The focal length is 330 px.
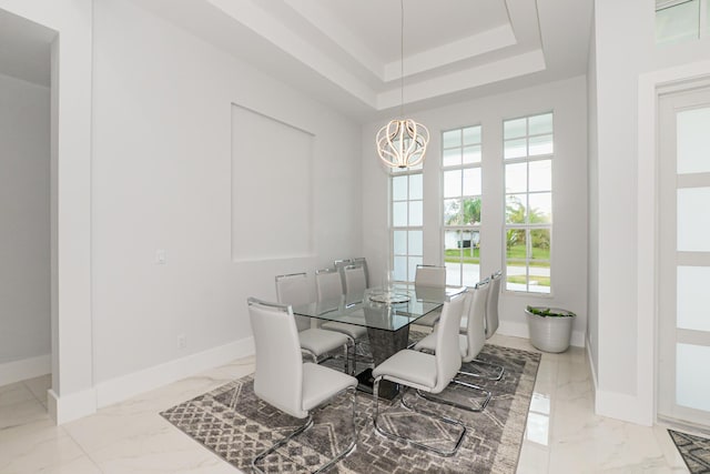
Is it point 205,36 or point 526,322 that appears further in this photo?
point 526,322

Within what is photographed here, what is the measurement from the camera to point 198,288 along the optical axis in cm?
324

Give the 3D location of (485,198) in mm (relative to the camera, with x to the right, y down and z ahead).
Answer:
(1776, -529, 4551)

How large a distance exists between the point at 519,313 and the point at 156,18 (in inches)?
197

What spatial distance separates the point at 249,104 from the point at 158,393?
2955 mm

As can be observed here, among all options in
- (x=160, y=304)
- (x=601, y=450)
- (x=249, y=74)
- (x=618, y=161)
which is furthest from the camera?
(x=249, y=74)

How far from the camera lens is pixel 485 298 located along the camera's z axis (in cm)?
270

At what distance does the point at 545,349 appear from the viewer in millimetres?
3682

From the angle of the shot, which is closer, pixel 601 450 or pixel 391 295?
pixel 601 450

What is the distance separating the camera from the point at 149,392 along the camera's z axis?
278 cm

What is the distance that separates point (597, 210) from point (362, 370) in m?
2.41

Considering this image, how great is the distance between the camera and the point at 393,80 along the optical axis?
15.0 feet

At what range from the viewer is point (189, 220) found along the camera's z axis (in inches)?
124

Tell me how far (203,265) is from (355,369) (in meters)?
1.79

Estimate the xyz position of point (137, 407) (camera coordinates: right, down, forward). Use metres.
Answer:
(-1.65, 1.29, 2.52)

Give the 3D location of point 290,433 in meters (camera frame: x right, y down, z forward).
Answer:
(-0.43, 1.29, 2.19)

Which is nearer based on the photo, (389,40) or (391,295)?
(391,295)

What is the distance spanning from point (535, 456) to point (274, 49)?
3951mm

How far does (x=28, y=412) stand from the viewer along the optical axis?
246 cm

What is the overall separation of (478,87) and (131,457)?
192 inches

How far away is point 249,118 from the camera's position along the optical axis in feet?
12.5

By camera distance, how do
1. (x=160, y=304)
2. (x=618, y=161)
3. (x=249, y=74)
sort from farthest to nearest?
(x=249, y=74) > (x=160, y=304) > (x=618, y=161)

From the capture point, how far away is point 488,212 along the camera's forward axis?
452 centimetres
